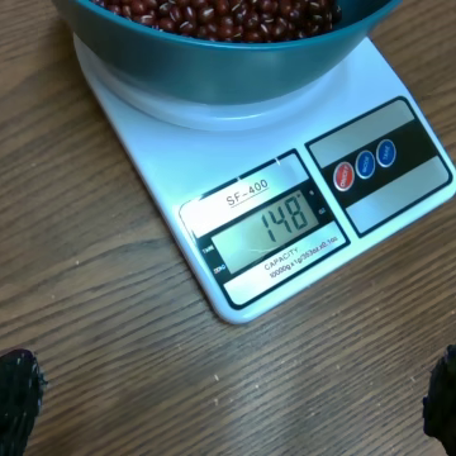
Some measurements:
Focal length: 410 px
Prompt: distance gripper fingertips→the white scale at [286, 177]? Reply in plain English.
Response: The gap is 12.8 centimetres.

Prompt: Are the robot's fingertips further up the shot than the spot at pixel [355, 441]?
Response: Yes.

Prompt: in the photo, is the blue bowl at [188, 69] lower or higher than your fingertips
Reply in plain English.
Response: The blue bowl at [188, 69] is higher in the photo.

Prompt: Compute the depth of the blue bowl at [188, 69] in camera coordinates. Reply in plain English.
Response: Depth: 14.2 centimetres.

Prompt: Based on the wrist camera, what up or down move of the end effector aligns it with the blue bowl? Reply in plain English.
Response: Offset is 5.9 centimetres up.

